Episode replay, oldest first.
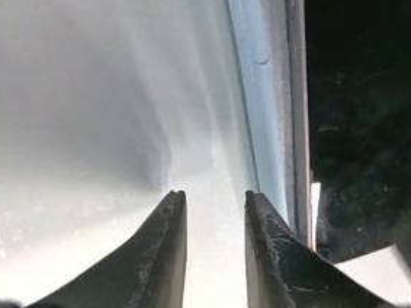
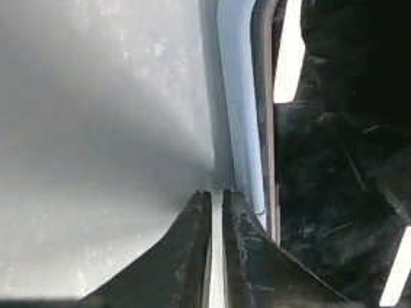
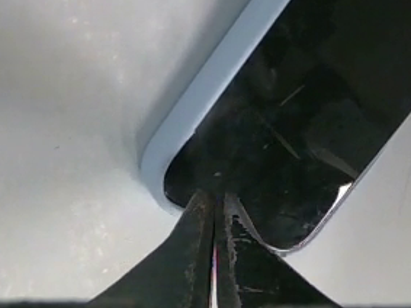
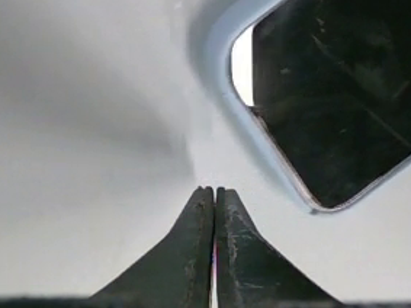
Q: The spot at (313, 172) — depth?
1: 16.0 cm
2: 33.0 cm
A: 1
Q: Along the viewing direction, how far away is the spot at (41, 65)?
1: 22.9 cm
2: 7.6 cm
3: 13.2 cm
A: 3
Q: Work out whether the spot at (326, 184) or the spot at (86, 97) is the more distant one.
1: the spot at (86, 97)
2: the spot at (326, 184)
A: 2
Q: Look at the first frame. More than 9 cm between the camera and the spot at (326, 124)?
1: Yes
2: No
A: 1
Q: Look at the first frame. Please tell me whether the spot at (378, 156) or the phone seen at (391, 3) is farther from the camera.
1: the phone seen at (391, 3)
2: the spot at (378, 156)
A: 2
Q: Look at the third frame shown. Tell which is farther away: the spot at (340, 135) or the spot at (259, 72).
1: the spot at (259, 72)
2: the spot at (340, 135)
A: 2
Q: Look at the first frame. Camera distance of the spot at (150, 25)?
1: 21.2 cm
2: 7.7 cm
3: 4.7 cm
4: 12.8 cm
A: 4
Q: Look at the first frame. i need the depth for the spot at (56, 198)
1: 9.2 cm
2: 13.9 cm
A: 2
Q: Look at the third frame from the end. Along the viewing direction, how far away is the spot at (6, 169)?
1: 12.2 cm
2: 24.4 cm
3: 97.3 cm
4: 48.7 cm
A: 1
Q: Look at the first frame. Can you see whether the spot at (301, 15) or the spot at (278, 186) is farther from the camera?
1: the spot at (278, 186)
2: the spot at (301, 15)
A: 1
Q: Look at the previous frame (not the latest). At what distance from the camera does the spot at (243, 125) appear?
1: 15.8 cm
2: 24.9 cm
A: 1
